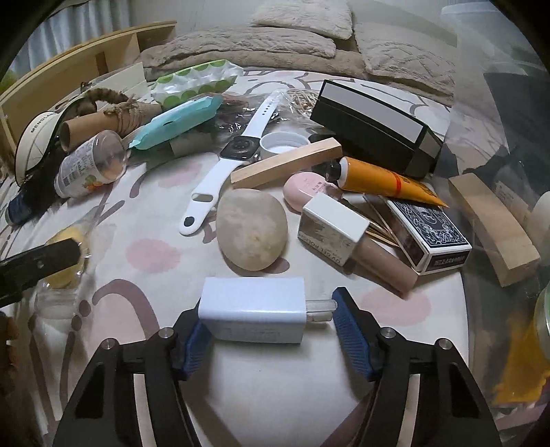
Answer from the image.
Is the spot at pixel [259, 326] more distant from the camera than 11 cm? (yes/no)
no
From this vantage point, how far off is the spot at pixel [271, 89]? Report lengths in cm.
34.7 cm
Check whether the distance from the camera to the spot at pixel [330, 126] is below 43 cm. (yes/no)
yes
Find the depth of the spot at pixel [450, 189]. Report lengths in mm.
148 mm
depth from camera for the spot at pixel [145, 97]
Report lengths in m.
0.424 m
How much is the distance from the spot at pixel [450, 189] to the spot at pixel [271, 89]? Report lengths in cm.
36.2 cm
